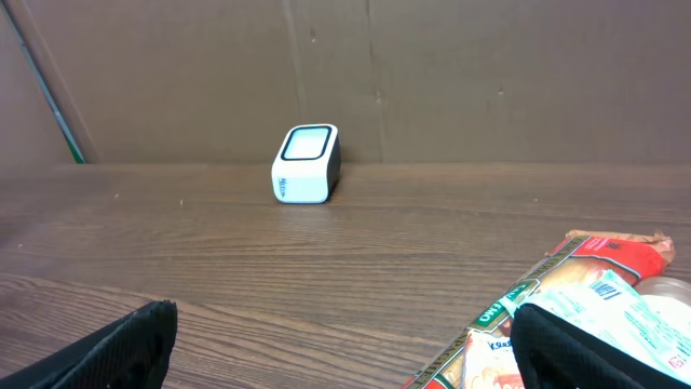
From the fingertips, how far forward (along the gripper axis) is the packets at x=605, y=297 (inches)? about 4.3 inches
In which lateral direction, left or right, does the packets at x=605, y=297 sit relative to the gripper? right
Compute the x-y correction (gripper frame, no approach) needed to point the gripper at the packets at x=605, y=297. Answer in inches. 6.8 inches to the right, 3.4 inches down
